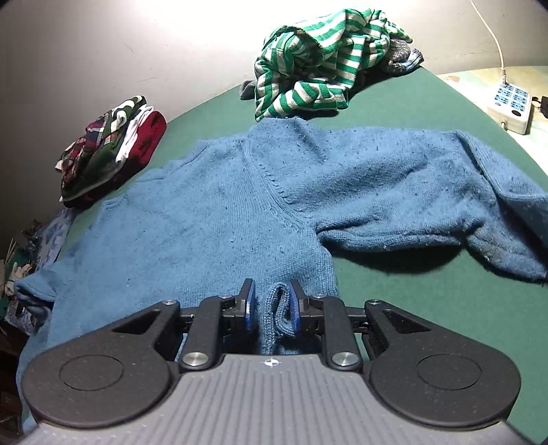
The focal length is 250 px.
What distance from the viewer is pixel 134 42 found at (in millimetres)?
408

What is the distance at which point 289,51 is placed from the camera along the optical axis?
265 mm

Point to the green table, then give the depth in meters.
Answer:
(394, 103), 0.260 meters

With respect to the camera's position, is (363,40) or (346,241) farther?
(363,40)

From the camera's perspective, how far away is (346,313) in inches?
3.32

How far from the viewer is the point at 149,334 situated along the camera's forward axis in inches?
2.55

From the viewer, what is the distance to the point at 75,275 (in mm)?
299

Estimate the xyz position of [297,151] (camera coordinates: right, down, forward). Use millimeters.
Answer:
(25, -74, 256)

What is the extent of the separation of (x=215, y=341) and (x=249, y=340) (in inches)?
2.90

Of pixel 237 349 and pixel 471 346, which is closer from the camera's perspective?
pixel 471 346

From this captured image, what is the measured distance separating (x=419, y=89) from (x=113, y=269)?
0.459 m

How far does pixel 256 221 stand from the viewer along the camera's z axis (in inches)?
8.50

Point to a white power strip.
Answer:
[511,105]

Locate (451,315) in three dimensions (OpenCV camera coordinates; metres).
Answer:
(0.106, 0.055, 0.118)

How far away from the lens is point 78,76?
42.9 cm

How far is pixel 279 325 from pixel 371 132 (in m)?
0.195

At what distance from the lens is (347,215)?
17.5cm

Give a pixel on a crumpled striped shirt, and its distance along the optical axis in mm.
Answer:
[308, 61], 287 mm

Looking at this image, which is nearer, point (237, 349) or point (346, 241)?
point (237, 349)

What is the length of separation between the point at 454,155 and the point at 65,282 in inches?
19.54
